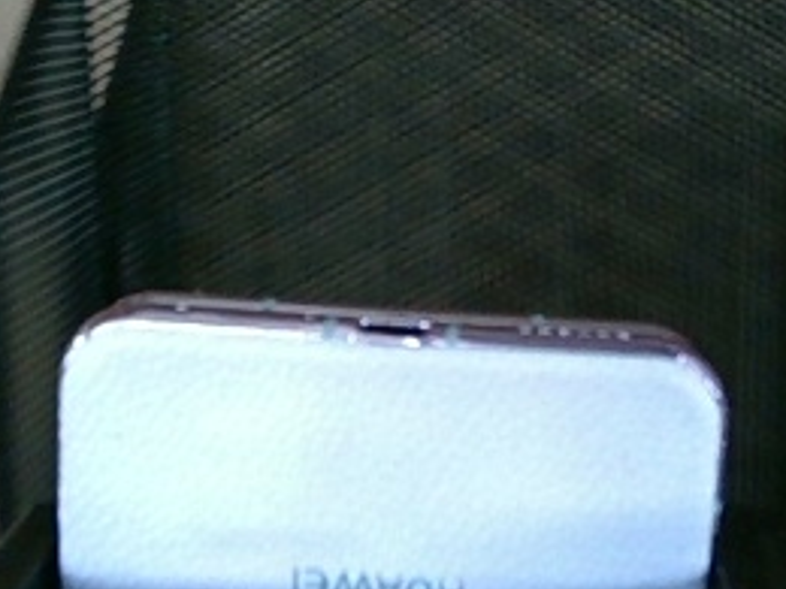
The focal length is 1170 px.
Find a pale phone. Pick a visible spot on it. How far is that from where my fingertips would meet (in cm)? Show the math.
Where the fingertips would meet: at (399, 548), depth ≈ 16.4 cm
Pale phone: at (391, 575), depth ≈ 13.6 cm
Forward = object depth − fingertip depth = 13.6 − 16.4 = -2.8 cm
Right of the fingertips ≈ 0.1 cm
Down from the fingertips ≈ -0.7 cm
Distance = √(forward² + right² + down²) = √((-2.8)² + 0.1² + (-0.7)²) = 2.9 cm
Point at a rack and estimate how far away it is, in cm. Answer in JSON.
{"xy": [557, 122], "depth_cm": 34.0}
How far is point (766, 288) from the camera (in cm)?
34.7
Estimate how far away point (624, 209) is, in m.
0.34
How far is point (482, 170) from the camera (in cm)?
34.0
